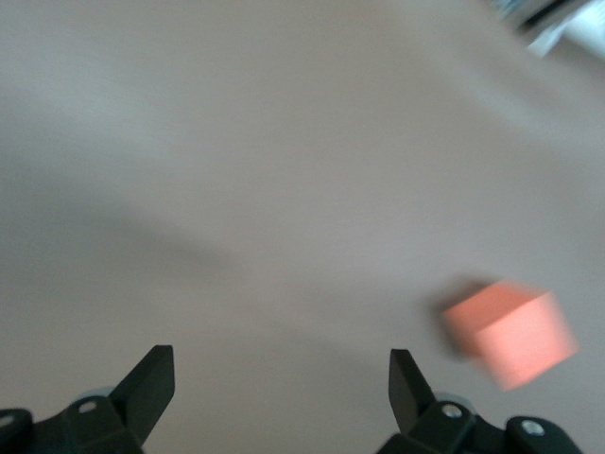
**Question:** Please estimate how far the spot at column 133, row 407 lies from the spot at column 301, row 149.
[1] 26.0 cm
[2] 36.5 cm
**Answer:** 1

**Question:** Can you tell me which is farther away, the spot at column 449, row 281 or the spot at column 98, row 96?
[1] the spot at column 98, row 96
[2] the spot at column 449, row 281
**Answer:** 2

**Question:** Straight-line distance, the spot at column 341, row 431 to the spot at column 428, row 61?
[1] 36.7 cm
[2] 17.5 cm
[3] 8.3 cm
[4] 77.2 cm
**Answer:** 1

